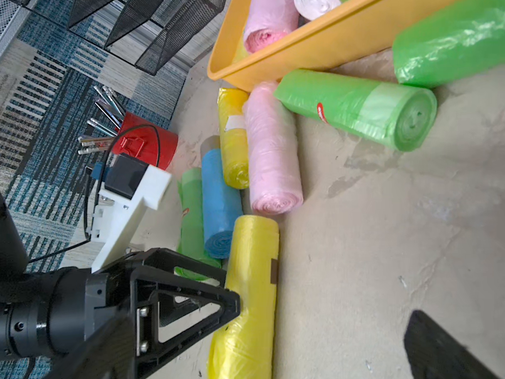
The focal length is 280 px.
Question: I need the green roll at (384, 112) at the yellow roll at (240, 356). Do I move it left or right in the picture?
Answer: left

Question: The green roll at (384, 112) is the destination. Which way should the pink roll at (276, 188) be pushed: left or right?
Answer: right

Question: Assess: does a 0.095 metres forward motion of the gripper take the fingertips past the pink roll at (276, 188)? Yes or no?
Answer: no

Question: I need the gripper to get away from the yellow roll at (240, 356). In the image, should it go down or up?
Answer: up

Question: The direction from the green roll at (384, 112) to the yellow roll at (240, 356) in the image: down or up?
Answer: down

Question: To reach the yellow roll at (240, 356), which vertical direction in the picture must the pink roll at (276, 188) travel?
Answer: down

